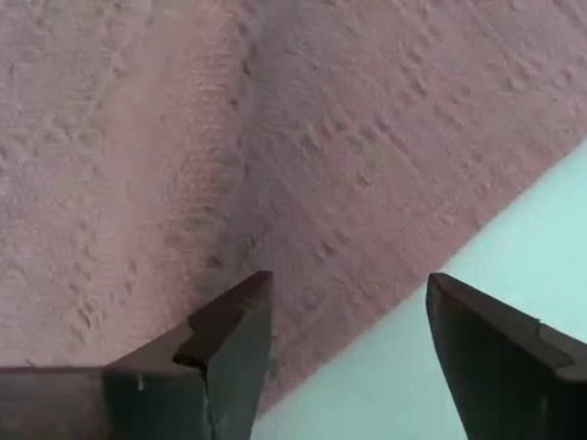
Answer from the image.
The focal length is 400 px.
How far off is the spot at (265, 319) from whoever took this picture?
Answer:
0.094 meters
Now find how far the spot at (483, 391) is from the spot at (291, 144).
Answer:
0.089 meters
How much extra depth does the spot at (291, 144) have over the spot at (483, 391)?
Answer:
0.055 meters
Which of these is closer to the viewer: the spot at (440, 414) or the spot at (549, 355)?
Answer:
the spot at (549, 355)
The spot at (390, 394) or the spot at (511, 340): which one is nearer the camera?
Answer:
the spot at (511, 340)
